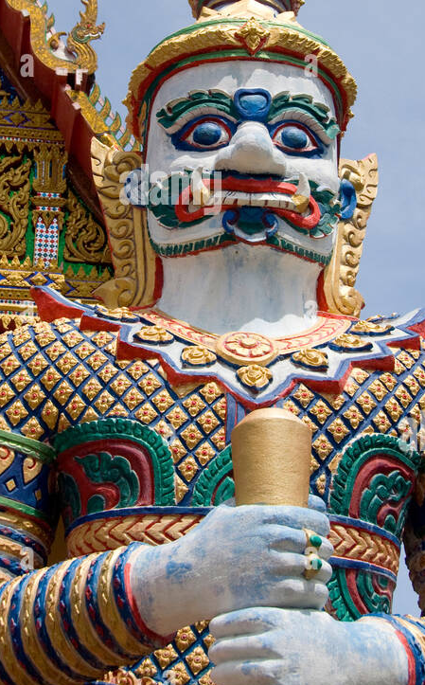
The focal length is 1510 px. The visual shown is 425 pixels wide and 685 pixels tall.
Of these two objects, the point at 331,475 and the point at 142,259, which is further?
the point at 142,259

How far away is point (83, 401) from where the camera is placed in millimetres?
4284

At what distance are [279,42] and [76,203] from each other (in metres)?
3.26

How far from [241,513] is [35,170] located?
4.78 metres

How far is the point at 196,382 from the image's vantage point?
14.2 ft

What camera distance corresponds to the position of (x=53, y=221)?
25.6 ft

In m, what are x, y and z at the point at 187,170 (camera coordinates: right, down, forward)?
(-0.08, -0.53, 4.61)

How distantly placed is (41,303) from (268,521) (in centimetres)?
162

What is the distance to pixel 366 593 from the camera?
4130mm

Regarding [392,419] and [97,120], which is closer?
[392,419]

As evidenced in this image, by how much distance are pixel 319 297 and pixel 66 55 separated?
10.9 ft

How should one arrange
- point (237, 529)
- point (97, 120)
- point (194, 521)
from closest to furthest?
point (237, 529), point (194, 521), point (97, 120)

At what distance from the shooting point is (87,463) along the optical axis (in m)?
4.23

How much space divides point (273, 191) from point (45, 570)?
1447 millimetres

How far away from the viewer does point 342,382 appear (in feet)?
14.3

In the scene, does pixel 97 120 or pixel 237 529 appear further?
pixel 97 120

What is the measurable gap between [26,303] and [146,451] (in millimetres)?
3279

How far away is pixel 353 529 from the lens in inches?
165

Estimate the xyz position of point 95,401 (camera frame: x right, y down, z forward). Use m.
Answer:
(-0.33, 0.17, 4.28)

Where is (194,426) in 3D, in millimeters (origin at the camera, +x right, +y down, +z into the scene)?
(-50, 234, 4227)

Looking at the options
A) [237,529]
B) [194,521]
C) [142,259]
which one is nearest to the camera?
[237,529]

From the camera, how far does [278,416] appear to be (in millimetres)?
3509

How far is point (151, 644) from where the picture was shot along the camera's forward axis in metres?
3.67
